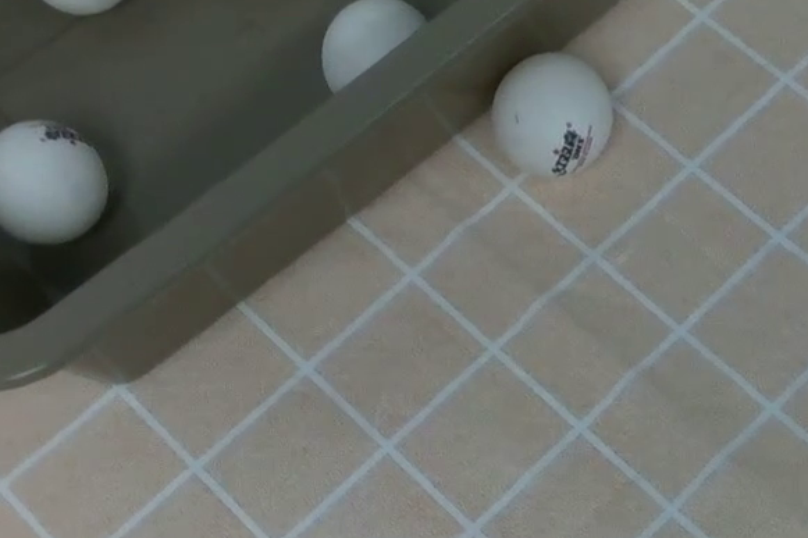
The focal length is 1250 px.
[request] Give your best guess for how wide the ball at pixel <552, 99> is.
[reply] 38 mm
